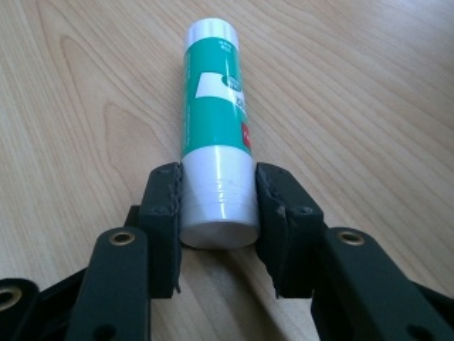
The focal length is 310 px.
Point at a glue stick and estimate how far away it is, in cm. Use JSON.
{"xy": [219, 201], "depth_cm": 8.2}
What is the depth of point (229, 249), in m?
0.11
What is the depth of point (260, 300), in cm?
9.8
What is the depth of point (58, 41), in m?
0.17
